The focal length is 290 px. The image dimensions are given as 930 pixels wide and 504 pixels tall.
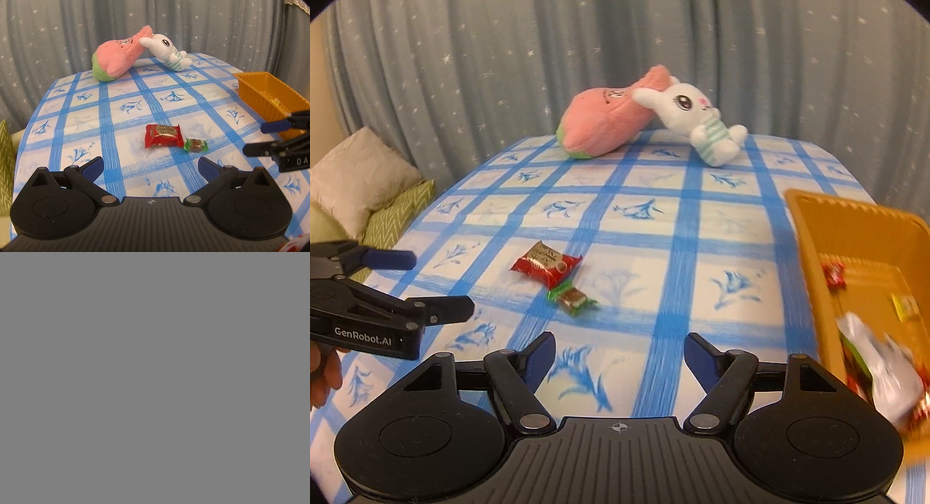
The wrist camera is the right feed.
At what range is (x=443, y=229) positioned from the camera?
0.41m

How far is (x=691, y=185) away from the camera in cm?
40.9

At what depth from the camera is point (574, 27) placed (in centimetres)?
53.2

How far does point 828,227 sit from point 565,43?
709mm

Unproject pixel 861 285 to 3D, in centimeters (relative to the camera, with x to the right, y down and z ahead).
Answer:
(26.2, 1.7, 23.2)

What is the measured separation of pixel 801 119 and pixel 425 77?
1.21 meters

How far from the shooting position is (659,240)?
32.2 cm

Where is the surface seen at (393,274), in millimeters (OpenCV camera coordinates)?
(-337, 9, 338)

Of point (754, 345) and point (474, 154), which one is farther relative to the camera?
point (474, 154)

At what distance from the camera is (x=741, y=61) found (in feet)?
1.62

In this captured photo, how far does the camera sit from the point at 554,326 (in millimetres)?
251

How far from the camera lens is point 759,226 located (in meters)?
0.32

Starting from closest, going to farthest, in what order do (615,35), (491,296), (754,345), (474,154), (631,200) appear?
1. (754,345)
2. (491,296)
3. (631,200)
4. (615,35)
5. (474,154)

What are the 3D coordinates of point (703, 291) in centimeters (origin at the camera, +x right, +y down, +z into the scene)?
(7.8, 2.1, 26.2)

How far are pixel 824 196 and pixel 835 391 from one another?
27.1cm

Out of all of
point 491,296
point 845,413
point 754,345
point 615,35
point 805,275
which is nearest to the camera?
point 845,413

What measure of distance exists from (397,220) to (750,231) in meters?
0.93

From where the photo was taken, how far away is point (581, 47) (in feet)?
1.89

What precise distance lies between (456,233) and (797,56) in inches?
32.36

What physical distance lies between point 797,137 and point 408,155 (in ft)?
4.54

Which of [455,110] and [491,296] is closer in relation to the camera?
[491,296]

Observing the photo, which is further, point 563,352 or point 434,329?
point 434,329

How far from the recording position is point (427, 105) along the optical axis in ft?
2.54
